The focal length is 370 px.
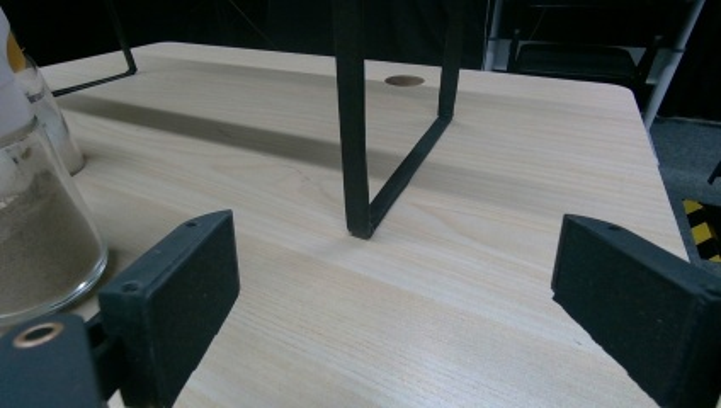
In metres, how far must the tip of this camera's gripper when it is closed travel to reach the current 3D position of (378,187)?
0.08

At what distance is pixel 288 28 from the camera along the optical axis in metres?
1.42

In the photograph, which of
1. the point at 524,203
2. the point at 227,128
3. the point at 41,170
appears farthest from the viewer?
the point at 227,128

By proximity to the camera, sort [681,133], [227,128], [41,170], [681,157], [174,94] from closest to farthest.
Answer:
[41,170] < [227,128] < [174,94] < [681,157] < [681,133]

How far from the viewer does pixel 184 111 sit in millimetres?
313

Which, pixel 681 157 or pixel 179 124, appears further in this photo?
pixel 681 157

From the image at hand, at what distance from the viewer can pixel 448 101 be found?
25.9 centimetres

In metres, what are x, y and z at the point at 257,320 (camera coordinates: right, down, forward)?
(-0.034, 0.039, 0.123)

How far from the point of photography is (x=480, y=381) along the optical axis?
102mm

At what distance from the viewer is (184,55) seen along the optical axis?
533mm

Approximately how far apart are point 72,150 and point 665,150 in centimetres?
147.5

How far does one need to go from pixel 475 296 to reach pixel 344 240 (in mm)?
58

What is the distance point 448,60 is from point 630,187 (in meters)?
0.13

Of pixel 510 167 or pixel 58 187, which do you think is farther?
pixel 510 167

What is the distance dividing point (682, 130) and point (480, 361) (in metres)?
1.63

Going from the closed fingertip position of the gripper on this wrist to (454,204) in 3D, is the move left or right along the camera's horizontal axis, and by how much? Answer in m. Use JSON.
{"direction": "right", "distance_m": 0.037}

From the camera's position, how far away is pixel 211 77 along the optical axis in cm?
41.0

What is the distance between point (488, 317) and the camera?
121mm

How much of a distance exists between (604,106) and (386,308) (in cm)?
25.7

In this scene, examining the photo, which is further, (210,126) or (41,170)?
(210,126)

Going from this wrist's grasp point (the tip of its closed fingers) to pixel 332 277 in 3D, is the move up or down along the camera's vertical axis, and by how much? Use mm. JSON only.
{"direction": "down", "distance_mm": 21}

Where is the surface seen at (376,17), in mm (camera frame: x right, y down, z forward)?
(74, -819, 1623)

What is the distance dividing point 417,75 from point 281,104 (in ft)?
0.49

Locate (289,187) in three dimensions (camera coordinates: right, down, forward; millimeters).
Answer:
(-37, -8, 197)

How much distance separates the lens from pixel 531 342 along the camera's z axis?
112 millimetres

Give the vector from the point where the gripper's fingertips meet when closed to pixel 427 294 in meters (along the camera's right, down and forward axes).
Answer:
(0.015, 0.026, 0.017)

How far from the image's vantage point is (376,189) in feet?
0.63
